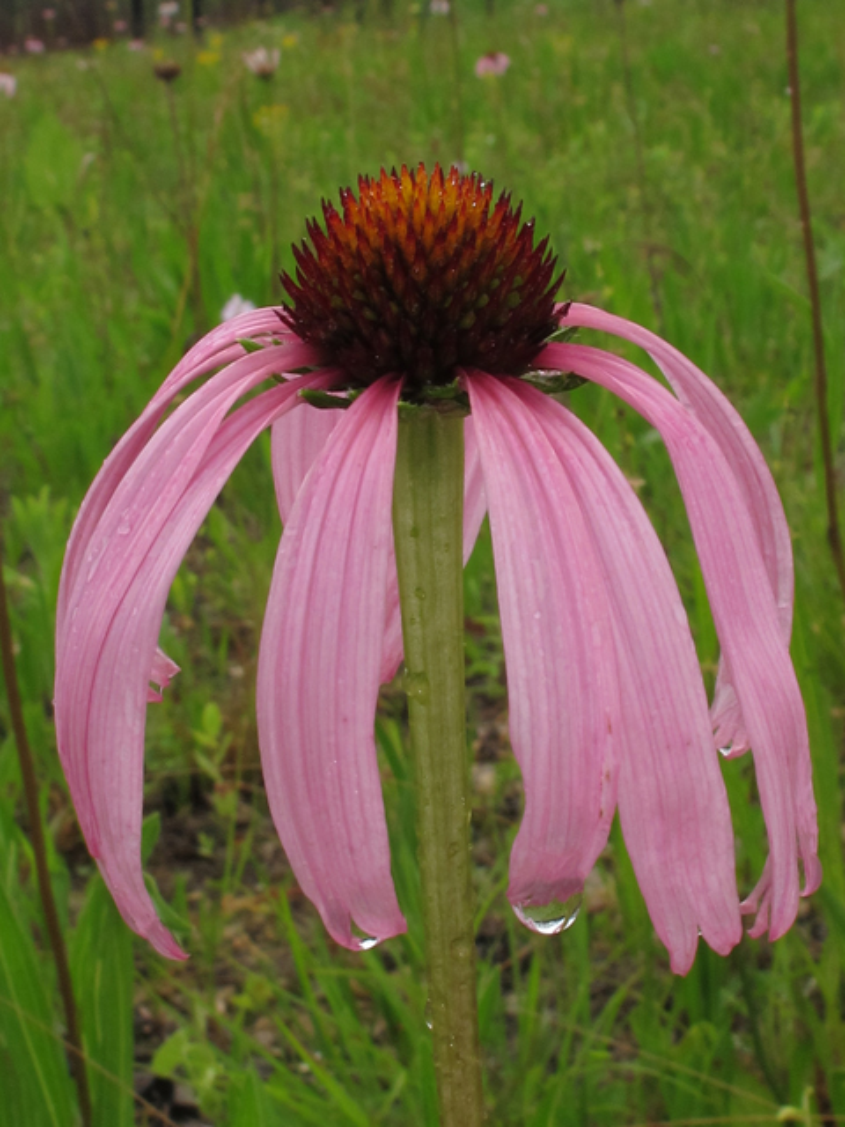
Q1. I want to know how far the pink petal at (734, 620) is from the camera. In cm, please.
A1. 15.6cm

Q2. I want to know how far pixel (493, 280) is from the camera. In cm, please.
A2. 18.7cm

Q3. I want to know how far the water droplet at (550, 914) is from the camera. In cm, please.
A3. 14.8cm

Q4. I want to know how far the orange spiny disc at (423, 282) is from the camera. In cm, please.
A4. 18.5cm

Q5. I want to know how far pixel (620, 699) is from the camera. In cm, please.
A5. 14.6cm

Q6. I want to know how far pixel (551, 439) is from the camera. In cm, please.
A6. 16.1cm

